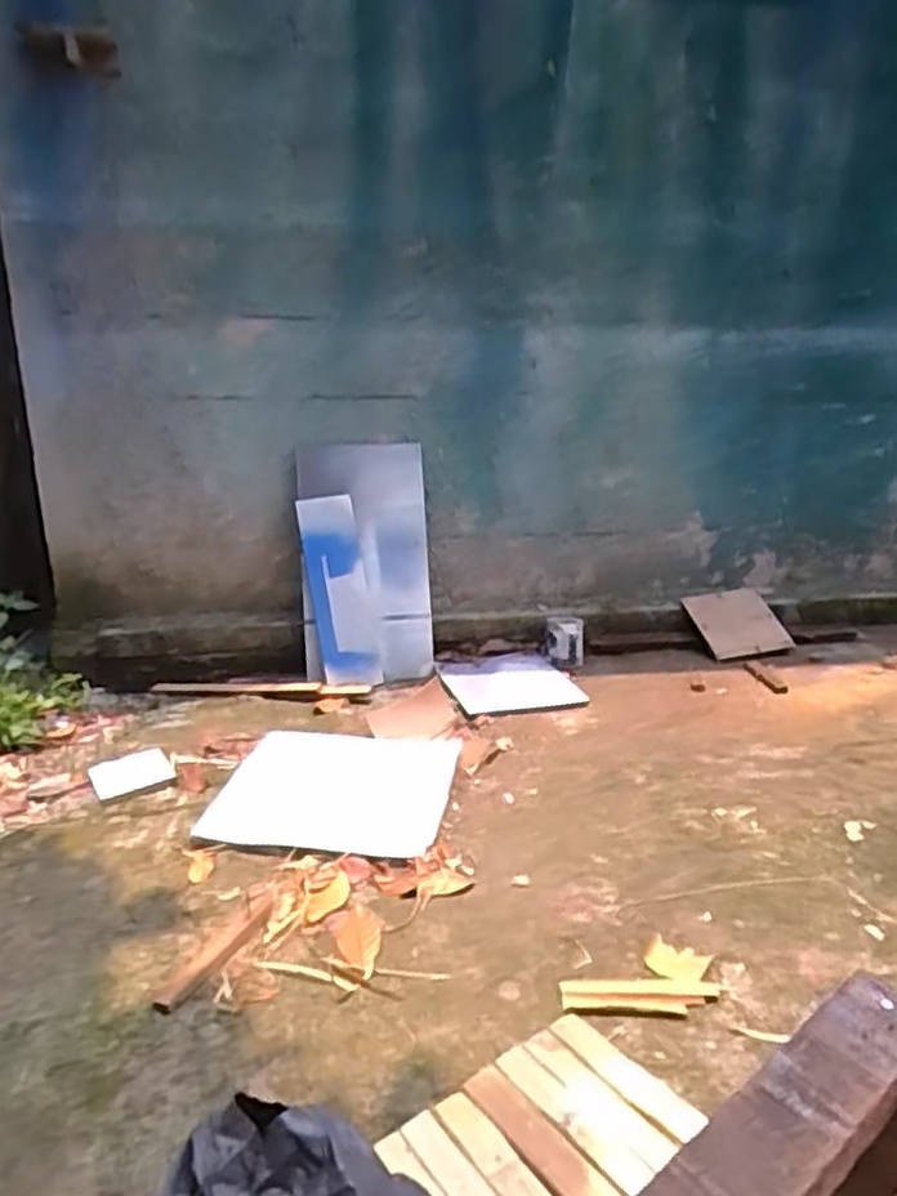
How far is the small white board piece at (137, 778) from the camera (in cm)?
177.4
